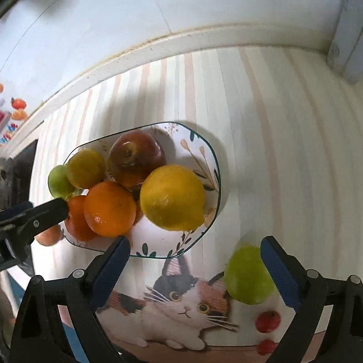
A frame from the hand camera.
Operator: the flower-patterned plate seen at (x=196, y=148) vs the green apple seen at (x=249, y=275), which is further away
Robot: The flower-patterned plate
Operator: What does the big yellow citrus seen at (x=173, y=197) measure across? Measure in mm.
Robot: 60 millimeters
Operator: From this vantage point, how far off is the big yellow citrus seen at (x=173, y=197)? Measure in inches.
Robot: 5.5 inches
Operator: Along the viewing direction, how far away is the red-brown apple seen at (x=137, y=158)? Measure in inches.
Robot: 6.2 inches
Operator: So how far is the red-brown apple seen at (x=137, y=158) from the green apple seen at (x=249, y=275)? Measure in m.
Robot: 0.152 meters
